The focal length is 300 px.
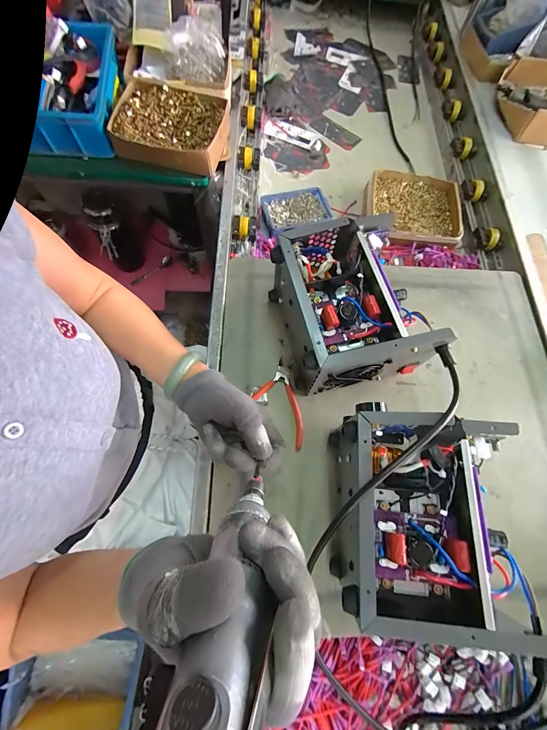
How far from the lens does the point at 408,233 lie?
664mm

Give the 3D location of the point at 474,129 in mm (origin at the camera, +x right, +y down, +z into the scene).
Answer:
(531, -620, 789)

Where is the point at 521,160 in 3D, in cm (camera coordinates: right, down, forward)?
(59.5, -48.9, 71.7)

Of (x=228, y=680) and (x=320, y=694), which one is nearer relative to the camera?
(x=228, y=680)

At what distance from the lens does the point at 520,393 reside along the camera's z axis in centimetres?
52.4

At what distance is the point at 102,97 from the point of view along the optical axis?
0.600 meters

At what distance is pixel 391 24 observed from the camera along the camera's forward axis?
1007 mm

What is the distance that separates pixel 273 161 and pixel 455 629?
3.118ft

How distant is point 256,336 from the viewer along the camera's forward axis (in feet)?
1.757

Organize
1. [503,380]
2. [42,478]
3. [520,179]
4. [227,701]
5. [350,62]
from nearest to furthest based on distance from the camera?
[227,701]
[42,478]
[503,380]
[520,179]
[350,62]

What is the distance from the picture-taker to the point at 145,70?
2.187 feet

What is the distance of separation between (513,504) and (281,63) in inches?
51.45

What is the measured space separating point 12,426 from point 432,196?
35.58 inches

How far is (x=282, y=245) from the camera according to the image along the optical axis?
0.419m

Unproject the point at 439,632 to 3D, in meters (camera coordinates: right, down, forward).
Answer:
(0.152, 0.244, 0.273)

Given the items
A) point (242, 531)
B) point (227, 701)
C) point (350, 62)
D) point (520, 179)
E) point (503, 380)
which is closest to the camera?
point (227, 701)

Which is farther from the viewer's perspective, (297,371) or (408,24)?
(408,24)

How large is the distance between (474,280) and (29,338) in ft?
2.319

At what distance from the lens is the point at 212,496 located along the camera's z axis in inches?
17.08

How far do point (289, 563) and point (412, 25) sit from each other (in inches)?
61.19

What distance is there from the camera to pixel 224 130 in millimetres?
652

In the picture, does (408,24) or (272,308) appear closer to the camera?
(272,308)

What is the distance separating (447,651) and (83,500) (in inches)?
21.92
